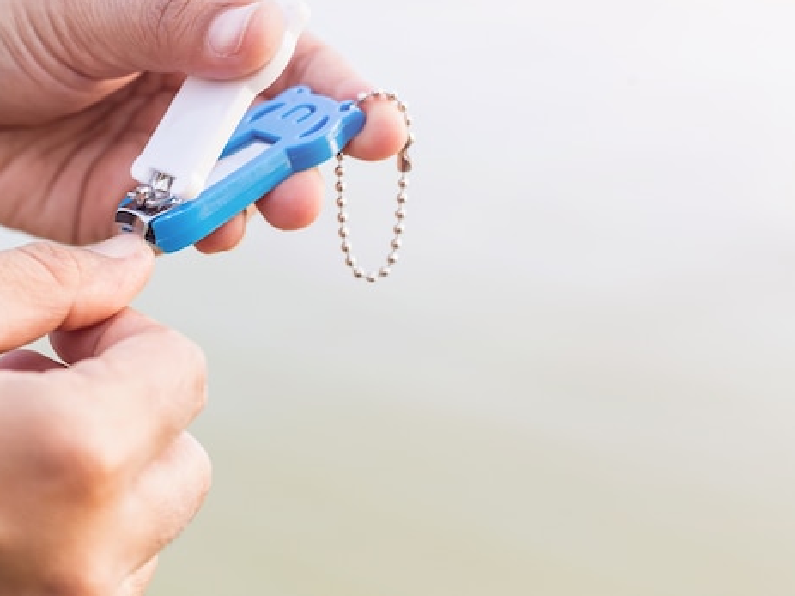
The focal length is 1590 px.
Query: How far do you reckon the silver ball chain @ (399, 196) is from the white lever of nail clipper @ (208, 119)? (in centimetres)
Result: The straight-line distance between the silver ball chain @ (399, 196) and the white lever of nail clipper @ (208, 119) is 6.0 cm.
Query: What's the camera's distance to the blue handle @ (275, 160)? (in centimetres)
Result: The z-distance from the camera to the blue handle @ (275, 160) is 38.4 cm.
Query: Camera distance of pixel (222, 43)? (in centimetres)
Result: The picture puts pixel (222, 43) at a depth of 36.9 cm.
